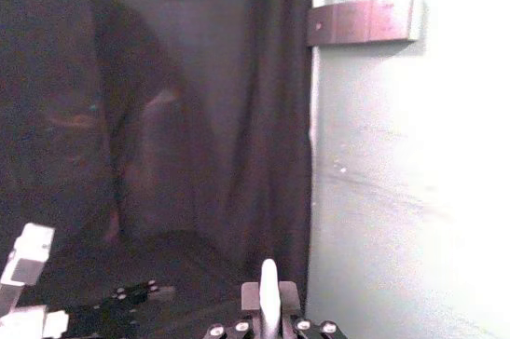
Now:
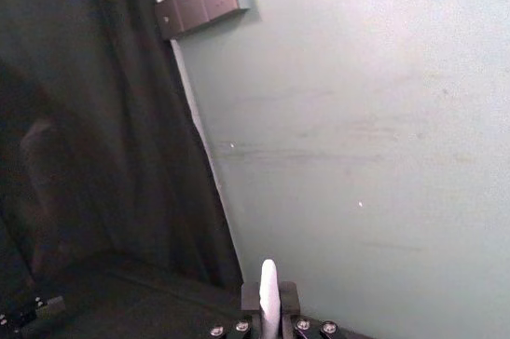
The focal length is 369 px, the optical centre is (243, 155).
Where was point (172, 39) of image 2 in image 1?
[316, 47]
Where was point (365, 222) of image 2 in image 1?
[472, 300]
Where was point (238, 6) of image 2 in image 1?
[407, 36]
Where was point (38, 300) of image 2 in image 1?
[152, 283]
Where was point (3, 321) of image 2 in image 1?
[121, 296]
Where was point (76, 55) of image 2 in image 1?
[221, 39]
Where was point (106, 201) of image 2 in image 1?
[203, 185]
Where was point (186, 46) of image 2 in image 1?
[327, 57]
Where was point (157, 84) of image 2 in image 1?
[286, 86]
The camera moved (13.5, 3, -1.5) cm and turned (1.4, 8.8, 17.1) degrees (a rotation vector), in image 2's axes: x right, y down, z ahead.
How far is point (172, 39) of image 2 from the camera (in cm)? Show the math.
Same point in image 1: (316, 47)
Lens distortion: small
Without the rotation = (316, 47) rotated by (-1.4, -8.8, -17.1) degrees = (226, 50)
Parallax in x = 226 - 172 = 54 px
Pixels from centre = 226 - 243 = -17 px
Depth = (focal length × move right - pixels from centre × move ahead) / parallax = (369 × 13.5 - (-17) × (-1.5)) / 54 = (4981.5 - 25.5) / 54 = 4956 / 54 = 91.8 cm
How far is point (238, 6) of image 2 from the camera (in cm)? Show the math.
Same point in image 1: (407, 36)
Lens distortion: small
Without the rotation = (407, 36) rotated by (-1.4, -8.8, -17.1) degrees = (305, 19)
Parallax in x = 305 - 238 = 67 px
Pixels from centre = 305 - 243 = 62 px
Depth = (focal length × move right - pixels from centre × move ahead) / parallax = (369 × 13.5 - 62 × (-1.5)) / 67 = (4981.5 - (-93)) / 67 = 5074.5 / 67 = 75.7 cm
